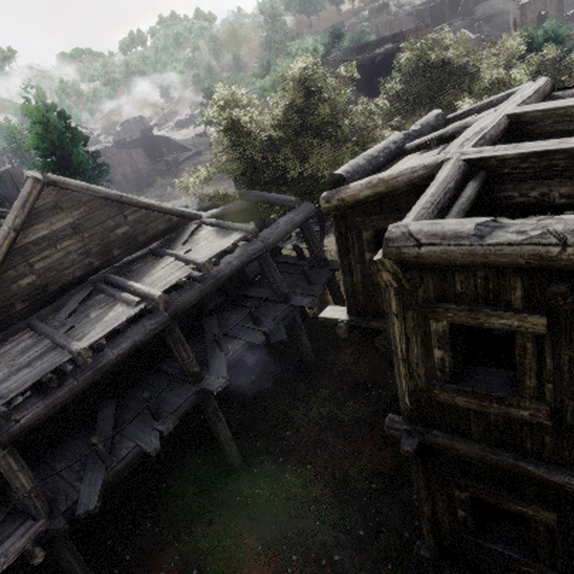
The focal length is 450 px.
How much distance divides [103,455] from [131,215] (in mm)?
6706

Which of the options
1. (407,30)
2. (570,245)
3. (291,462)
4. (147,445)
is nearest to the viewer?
(570,245)

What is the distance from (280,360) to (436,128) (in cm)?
934

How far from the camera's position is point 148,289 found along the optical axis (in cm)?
1131

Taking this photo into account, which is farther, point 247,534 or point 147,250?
point 147,250

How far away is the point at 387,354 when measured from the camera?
9633 millimetres

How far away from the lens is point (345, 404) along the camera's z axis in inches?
563

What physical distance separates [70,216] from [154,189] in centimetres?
4475

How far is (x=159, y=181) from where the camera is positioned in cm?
5510

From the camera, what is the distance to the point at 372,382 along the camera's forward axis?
595 inches

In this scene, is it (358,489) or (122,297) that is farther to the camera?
(358,489)

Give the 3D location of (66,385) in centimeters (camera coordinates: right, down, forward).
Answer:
(-482, 214, 946)

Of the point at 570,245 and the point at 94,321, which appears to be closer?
the point at 570,245

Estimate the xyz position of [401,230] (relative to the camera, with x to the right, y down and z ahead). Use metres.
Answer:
(1.32, -0.67, 5.51)

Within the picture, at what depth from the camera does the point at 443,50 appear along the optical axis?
2156cm

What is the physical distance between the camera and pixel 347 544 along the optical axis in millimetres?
11209

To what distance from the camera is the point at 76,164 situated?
89.5ft

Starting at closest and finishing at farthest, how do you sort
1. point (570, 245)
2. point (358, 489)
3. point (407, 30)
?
1. point (570, 245)
2. point (358, 489)
3. point (407, 30)

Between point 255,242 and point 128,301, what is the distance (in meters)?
4.47

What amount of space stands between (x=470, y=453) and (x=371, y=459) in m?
7.30

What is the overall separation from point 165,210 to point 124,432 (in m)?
6.67

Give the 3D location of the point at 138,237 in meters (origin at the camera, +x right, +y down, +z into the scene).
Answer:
(-4.52, -1.48, 13.30)

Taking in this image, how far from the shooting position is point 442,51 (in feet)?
66.9
